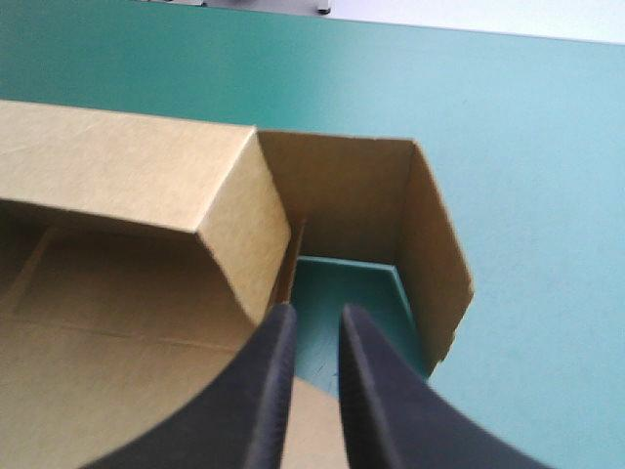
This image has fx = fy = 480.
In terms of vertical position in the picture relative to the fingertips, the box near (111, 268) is further up.
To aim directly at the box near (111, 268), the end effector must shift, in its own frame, down.
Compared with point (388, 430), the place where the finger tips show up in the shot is higher.
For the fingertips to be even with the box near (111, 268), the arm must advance 11.7 inches.
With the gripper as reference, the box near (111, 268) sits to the left.
